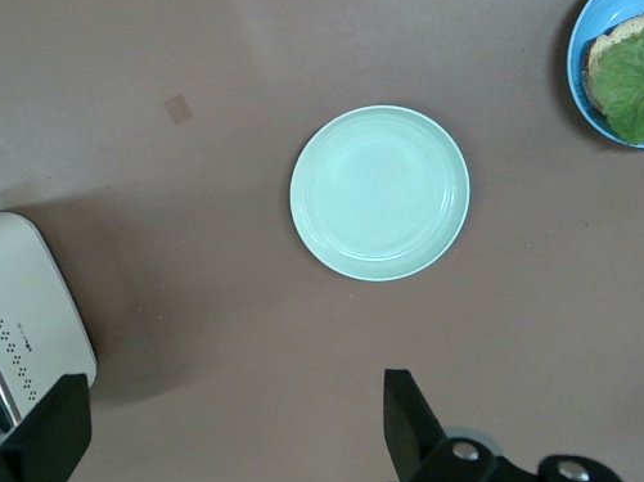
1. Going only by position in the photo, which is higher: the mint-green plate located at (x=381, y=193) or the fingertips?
The mint-green plate located at (x=381, y=193) is higher in the photo.
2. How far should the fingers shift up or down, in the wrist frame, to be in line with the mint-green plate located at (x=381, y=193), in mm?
Approximately 28 mm up.
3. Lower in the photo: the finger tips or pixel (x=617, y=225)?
The finger tips are lower in the photo.
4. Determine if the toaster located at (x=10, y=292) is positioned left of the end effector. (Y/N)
Y
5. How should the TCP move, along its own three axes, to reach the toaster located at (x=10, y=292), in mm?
It's 253 mm left, 66 mm down and 330 mm forward.
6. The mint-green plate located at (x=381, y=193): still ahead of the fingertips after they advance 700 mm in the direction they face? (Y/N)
N
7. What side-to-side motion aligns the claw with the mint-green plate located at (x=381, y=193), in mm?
Something like 135 mm right.
